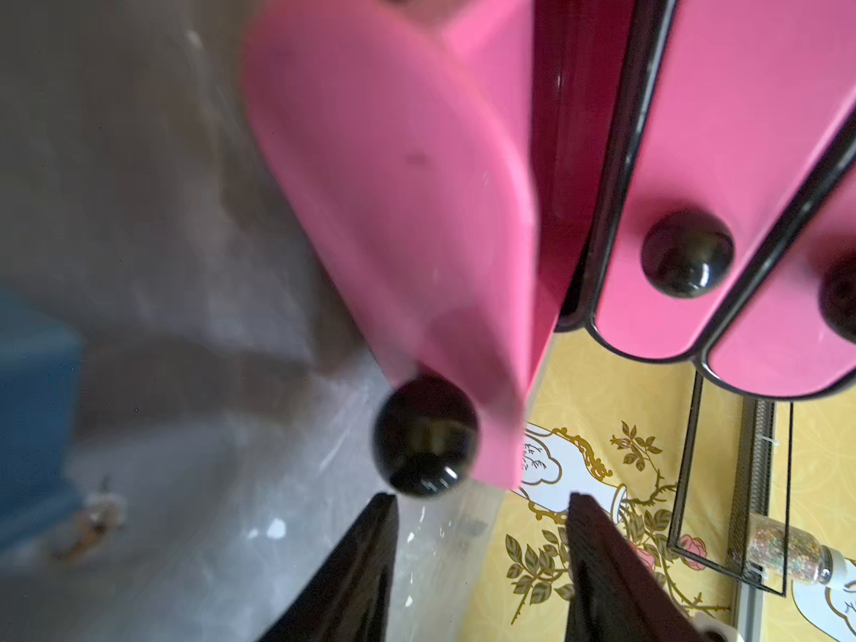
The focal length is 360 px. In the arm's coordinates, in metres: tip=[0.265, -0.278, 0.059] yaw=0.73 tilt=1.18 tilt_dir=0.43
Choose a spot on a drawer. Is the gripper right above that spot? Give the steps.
Drawer: pixel (769, 68)
Where the gripper would land: (427, 490)
Offset right in the image ~ 0.100 m
Offset up in the image ~ 0.081 m
Image right, in the arm's axes = (cos(yaw), sin(yaw)) = (cos(0.73), sin(0.73)) = (0.745, 0.667)
Image up, in the arm's axes = (-sin(yaw), cos(yaw)) = (-0.667, 0.745)
Move = offset right * image right + offset up * image up = 0.100 * (0.745, 0.667) + 0.081 * (-0.667, 0.745) = (0.020, 0.127) m
Target = tip + move = (0.265, -0.278) + (0.020, 0.127) = (0.285, -0.151) m
Length of the move = sqrt(0.020**2 + 0.127**2) = 0.129 m
Lined up (within 0.02 m)? 0.129 >= 0.02, so no
